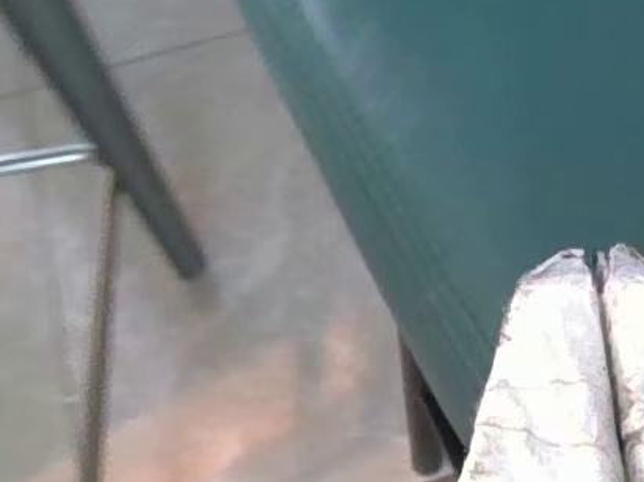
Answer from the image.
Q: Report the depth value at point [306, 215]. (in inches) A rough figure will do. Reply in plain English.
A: The z-distance from the camera to point [306, 215] is 41 inches.
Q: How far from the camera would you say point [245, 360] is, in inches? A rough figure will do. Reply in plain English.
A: Looking through the camera, point [245, 360] is about 37 inches away.
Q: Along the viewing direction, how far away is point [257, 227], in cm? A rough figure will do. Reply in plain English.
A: Point [257, 227] is at a depth of 104 centimetres.
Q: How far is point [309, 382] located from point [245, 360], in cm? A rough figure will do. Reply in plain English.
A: In the real scene, point [309, 382] and point [245, 360] are separated by 6 centimetres, point to point.
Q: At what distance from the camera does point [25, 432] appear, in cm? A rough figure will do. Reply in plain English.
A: The z-distance from the camera to point [25, 432] is 94 centimetres.
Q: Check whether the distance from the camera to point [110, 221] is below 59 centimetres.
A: No
